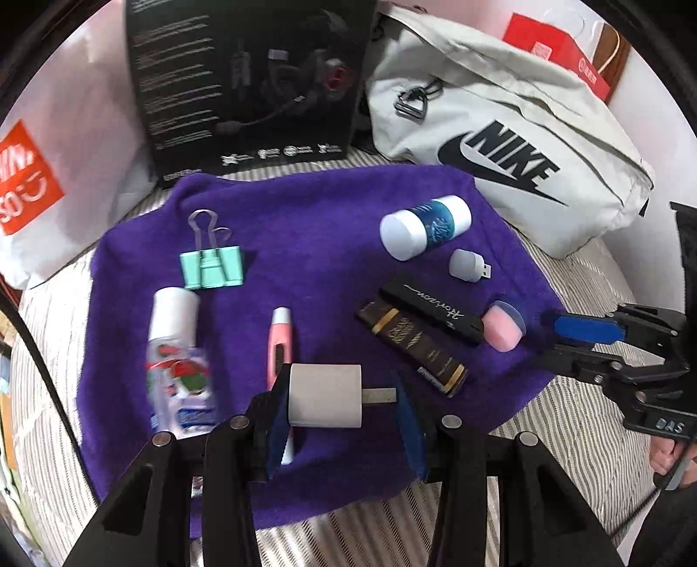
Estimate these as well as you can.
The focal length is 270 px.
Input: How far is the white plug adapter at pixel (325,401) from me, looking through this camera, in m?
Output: About 0.096 metres
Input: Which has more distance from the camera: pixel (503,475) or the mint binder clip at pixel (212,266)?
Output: The mint binder clip at pixel (212,266)
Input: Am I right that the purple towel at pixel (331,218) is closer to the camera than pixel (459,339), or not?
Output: No
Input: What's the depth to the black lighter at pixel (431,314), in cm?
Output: About 17.0 centimetres
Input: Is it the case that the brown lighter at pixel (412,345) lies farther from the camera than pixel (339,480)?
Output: Yes
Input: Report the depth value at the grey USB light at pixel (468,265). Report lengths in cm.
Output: About 18.6 centimetres
